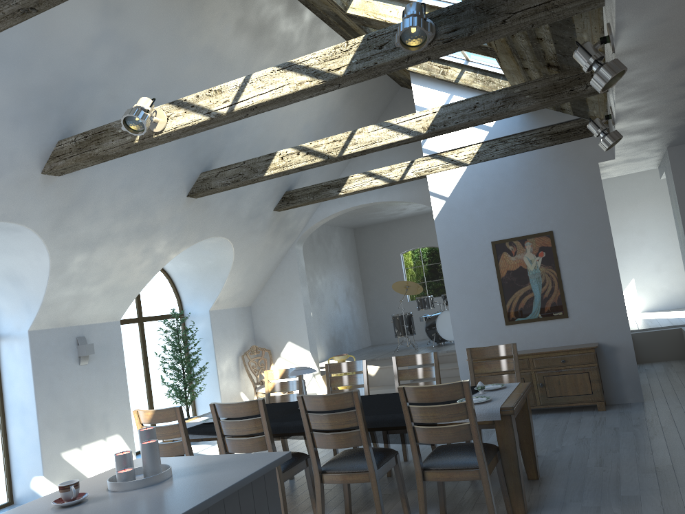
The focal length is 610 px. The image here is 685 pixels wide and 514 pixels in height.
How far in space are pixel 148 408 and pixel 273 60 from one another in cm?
513

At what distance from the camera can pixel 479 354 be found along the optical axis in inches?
225

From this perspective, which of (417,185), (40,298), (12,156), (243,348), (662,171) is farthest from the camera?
(243,348)

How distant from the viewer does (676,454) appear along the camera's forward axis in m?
4.91

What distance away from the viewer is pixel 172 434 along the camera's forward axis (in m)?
4.69

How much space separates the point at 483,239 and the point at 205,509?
18.8 ft

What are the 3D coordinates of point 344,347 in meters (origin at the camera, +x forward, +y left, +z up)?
(13.67, -0.04, -2.02)

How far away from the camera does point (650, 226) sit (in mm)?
12640

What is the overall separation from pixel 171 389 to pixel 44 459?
2.77m

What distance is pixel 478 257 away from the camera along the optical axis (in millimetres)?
7665

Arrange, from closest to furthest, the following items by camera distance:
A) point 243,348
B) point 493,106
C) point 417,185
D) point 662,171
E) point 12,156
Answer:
point 12,156
point 493,106
point 662,171
point 417,185
point 243,348

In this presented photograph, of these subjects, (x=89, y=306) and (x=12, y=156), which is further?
(x=89, y=306)

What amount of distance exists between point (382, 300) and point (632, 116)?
10259 mm

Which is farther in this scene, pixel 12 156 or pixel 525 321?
pixel 525 321

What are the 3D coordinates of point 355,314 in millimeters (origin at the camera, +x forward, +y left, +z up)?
(14581, -320, -1363)

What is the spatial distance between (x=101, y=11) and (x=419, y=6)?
8.44 ft

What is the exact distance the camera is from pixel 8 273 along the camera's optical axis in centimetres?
635

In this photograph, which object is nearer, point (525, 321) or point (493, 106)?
point (493, 106)

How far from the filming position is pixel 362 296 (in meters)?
15.1

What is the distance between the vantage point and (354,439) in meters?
4.10

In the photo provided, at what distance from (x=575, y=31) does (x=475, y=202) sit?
339 centimetres

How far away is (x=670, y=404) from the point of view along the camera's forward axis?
6579mm

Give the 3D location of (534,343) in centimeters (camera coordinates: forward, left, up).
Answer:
(738, -232, -105)
